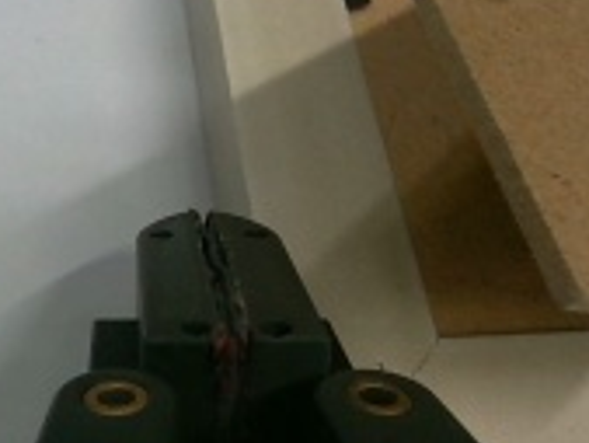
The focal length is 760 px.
Prompt: In terms of distance from the camera, does pixel (399, 385) exceed pixel (172, 95)? (yes/no)
Response: No.

Prompt: Pixel (60, 26) vs pixel (74, 266), which is nearer the lens? Use a full sentence.
Response: When pixel (60, 26) and pixel (74, 266) are compared by distance to the camera, the closer is pixel (74, 266).

Prompt: am i right that pixel (33, 245) is further from camera than pixel (242, 378)
(yes/no)
Response: Yes.

Prompt: Please tell me the depth of pixel (106, 99) as seen from the camera. Measure in millimetres. Tell me briefly.
Response: Pixel (106, 99) appears at a camera distance of 137 millimetres.

Prompt: Compute the norm of the vector from pixel (60, 26) to pixel (172, 95). Measure in millimetres. Use a full sentence.
Response: The vector from pixel (60, 26) to pixel (172, 95) has a length of 27 millimetres.

Prompt: distance between pixel (106, 99) and pixel (242, 378)? Measure in millimetres. Use a full sentence.
Response: Taking depth into account, pixel (106, 99) and pixel (242, 378) are 74 millimetres apart.

